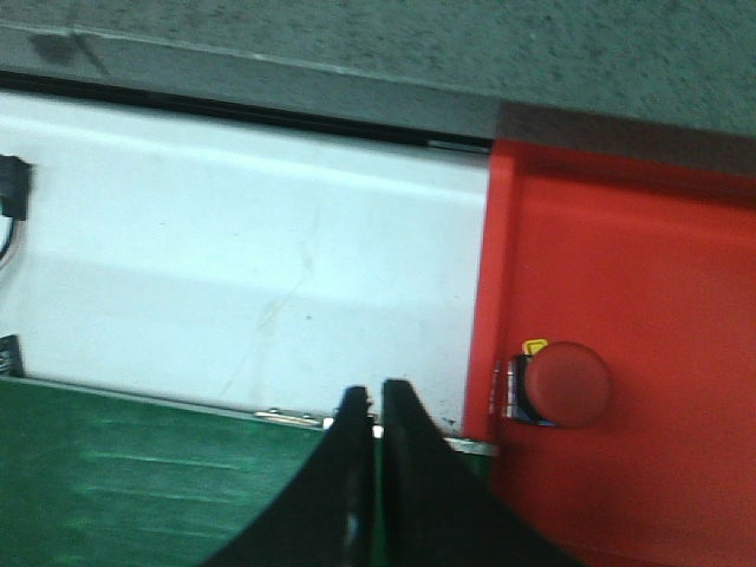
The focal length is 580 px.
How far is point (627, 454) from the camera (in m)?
0.321
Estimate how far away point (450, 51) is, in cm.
28.0
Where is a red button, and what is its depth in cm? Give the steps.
Pixel: (568, 386)
Edge pixels: (568, 341), (568, 427)
Size in the image = 427 - 341 = 86 px
Actual size ≈ 3.7 cm
Distance from the camera = focal length × actual size / size in the image = 580 × 3.7 / 86 = 25.0 cm
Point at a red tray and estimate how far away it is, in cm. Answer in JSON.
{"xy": [618, 256], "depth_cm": 34.9}
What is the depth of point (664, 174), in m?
0.330
